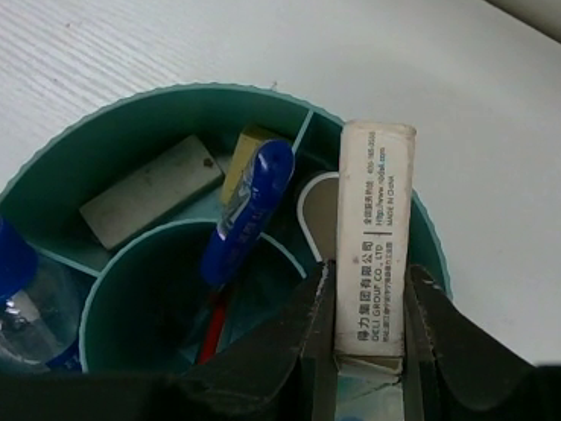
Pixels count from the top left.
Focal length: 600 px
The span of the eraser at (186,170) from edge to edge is 20 millimetres.
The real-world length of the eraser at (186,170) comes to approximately 53 millimetres.
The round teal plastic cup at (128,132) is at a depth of 204 millimetres.
